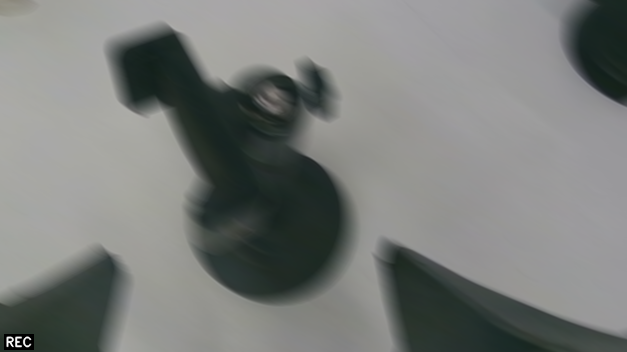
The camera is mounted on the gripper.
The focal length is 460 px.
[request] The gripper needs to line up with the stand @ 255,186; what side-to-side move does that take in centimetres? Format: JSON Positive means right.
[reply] {"right_cm": 0.1}
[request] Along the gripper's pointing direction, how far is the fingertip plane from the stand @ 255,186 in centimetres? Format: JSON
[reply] {"answer_cm": 1.3}
